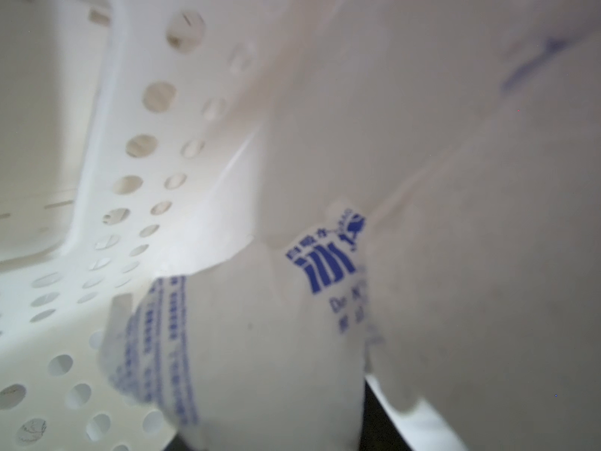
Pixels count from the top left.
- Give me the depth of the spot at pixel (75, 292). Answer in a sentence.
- The estimated depth of the spot at pixel (75, 292) from the camera is 10.1cm.
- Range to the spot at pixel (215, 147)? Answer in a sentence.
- From the viewpoint of this photo, the spot at pixel (215, 147) is 8.8cm away.
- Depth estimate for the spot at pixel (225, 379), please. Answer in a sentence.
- From the look of it, the spot at pixel (225, 379) is 6.0cm from the camera.
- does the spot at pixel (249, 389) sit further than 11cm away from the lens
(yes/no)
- no
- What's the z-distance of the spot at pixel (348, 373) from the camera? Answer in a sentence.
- The distance between the lens and the spot at pixel (348, 373) is 6.7cm.
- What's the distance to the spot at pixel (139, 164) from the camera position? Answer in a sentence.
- Along the camera's viewing axis, the spot at pixel (139, 164) is 6.7cm out.
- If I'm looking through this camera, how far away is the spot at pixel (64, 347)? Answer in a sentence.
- Measured from the camera, the spot at pixel (64, 347) is 11.7cm away.
